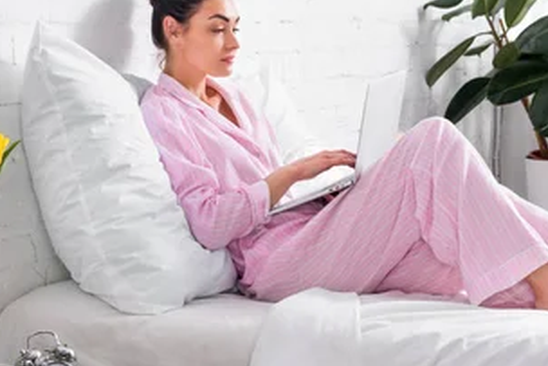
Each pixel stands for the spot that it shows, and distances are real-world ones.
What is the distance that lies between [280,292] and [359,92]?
1.50m

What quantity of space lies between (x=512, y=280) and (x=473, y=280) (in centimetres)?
8

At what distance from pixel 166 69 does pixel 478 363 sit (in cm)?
116

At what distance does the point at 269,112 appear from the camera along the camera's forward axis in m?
3.47

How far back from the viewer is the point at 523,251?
269 cm

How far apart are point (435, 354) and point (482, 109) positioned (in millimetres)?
2847

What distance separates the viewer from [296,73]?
3937 millimetres

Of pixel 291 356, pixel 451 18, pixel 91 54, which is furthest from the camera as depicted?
pixel 451 18

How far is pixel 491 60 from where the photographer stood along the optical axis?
513 centimetres

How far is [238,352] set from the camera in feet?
8.28

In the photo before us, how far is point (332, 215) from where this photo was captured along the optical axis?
2.92 metres

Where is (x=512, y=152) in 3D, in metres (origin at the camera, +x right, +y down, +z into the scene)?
(0.87, -0.11, 5.23)

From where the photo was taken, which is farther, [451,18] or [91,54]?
[451,18]

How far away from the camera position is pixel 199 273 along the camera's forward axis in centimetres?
284

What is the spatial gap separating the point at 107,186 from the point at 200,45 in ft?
1.64

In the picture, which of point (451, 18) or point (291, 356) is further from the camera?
point (451, 18)

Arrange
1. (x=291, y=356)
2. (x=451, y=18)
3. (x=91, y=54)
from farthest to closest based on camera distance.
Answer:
(x=451, y=18) > (x=91, y=54) > (x=291, y=356)

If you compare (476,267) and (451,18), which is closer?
(476,267)

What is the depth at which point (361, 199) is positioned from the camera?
9.42 feet

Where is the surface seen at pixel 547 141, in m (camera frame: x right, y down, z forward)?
(0.94, -0.14, 4.94)

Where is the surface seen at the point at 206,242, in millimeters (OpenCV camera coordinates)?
(-137, 120, 2894)

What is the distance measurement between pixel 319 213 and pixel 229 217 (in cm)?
19

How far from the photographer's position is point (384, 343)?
7.97ft
